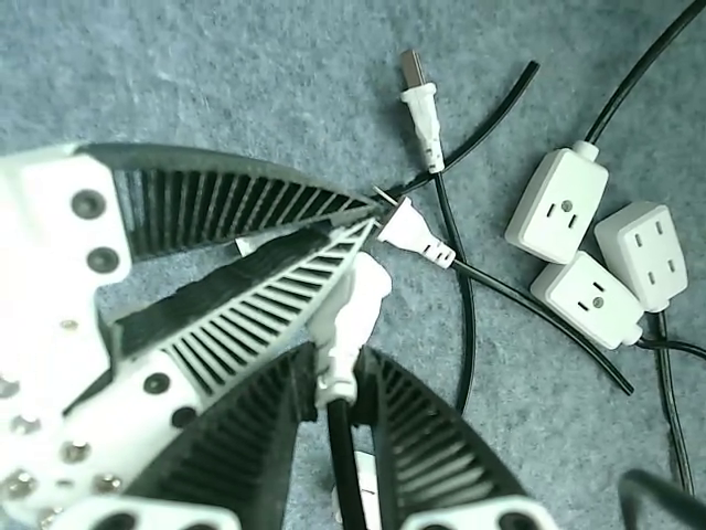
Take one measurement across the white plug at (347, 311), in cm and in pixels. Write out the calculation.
True span ≈ 4.0 cm
Edges: (316, 405), (367, 254)
Apparent span = sqrt((367 - 316)^2 + (405 - 254)^2) = 159 px
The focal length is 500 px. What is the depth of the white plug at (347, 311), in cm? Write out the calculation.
Distance = focal length * true span / apparent span = 500 * 4.0 / 159 = 12.6 cm
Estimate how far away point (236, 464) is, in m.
0.09
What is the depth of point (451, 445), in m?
0.09
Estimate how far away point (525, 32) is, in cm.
23.6
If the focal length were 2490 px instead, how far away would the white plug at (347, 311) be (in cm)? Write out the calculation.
Distance = focal length * true span / apparent span = 2490 * 4.0 / 159 = 62.6 cm
